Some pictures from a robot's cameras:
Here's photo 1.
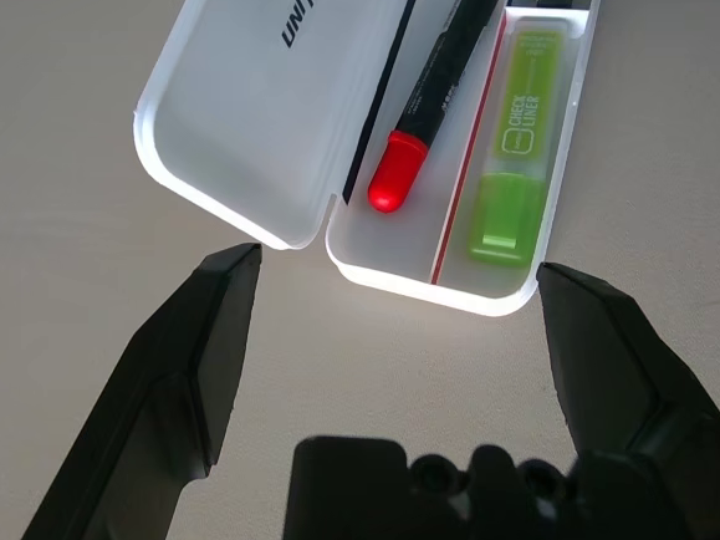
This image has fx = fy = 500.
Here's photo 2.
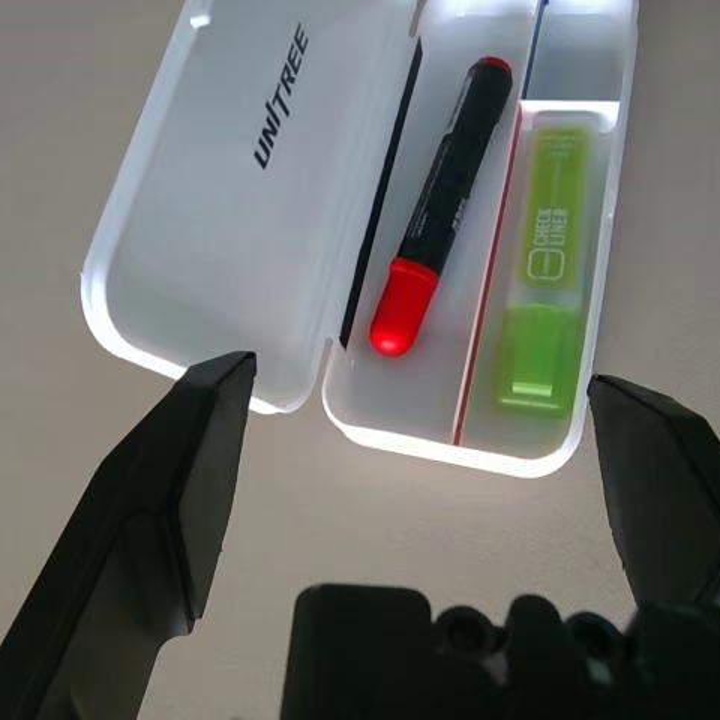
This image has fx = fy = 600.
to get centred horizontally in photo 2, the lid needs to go right.
